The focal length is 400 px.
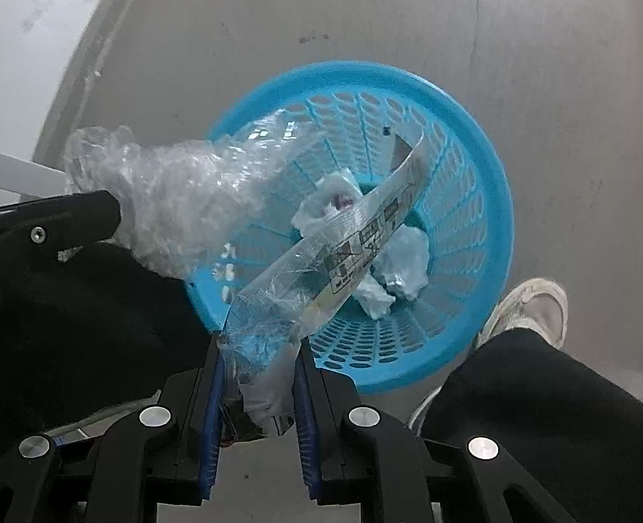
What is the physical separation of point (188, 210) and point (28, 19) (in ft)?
2.258

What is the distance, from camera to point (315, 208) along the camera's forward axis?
519 mm

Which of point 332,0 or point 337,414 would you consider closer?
point 337,414

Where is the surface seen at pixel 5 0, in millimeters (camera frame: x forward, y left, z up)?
(390, 507, 444)

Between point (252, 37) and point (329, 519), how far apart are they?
2.595ft

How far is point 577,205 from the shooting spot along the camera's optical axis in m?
0.482

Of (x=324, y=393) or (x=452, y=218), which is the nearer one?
(x=324, y=393)

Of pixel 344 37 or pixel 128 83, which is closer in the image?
pixel 344 37

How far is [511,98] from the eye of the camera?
0.509 metres

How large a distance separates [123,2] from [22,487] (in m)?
0.918

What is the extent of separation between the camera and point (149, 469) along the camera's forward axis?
0.214 ft

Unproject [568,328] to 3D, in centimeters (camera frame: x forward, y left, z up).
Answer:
(47.5, -35.3, -9.5)

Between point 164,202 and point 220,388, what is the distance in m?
0.075

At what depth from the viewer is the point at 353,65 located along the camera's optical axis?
30.2cm

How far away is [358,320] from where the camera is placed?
0.504m

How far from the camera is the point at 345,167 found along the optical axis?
0.494 metres

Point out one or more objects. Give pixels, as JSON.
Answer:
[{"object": "long clear printed wrapper", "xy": [344, 253]}]

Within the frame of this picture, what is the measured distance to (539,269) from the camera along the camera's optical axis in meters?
0.490
